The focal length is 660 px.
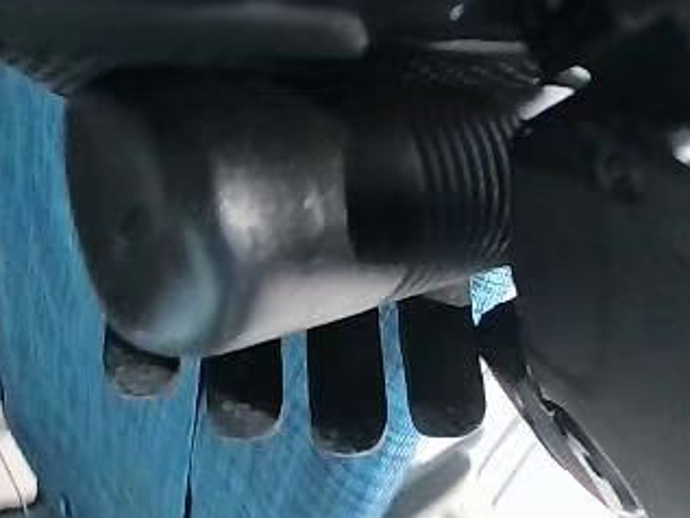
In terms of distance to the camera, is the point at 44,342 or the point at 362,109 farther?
the point at 44,342

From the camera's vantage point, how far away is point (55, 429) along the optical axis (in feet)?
1.540

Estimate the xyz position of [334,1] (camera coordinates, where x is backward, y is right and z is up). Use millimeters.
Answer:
(-62, -1, 23)

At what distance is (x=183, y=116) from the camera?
0.220 feet

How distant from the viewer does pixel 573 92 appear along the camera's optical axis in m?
0.067

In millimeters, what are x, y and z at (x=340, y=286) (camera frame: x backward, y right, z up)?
(-79, -1, -3)

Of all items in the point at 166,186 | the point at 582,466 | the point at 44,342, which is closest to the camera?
the point at 166,186

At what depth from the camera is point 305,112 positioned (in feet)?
0.238

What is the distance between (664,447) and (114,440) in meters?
0.379

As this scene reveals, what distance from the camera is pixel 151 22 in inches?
2.42

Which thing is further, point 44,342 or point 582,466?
point 44,342

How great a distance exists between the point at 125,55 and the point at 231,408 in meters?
0.082

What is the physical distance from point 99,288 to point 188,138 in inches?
1.06

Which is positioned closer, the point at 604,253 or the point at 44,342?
the point at 604,253

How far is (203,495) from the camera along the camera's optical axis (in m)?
0.329

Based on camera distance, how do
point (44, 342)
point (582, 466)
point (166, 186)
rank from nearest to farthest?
point (166, 186) → point (582, 466) → point (44, 342)

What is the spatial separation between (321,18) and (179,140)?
0.018m

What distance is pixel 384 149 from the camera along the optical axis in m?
0.077

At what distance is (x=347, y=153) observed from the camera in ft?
0.246

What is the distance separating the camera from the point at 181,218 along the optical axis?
0.214ft

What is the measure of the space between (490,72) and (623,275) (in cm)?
2.7

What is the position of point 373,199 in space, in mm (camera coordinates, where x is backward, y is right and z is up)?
(-77, 3, 7)

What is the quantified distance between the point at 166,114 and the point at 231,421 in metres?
0.079
